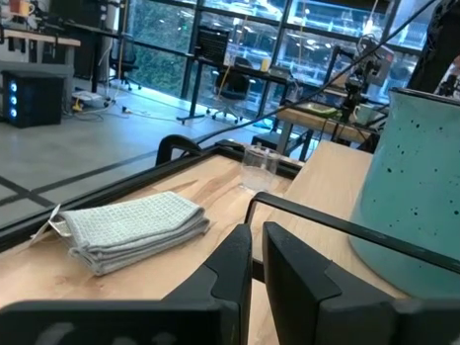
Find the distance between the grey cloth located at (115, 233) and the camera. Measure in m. Approx. 0.374 m.
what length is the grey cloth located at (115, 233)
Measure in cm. Approx. 17.5 cm.
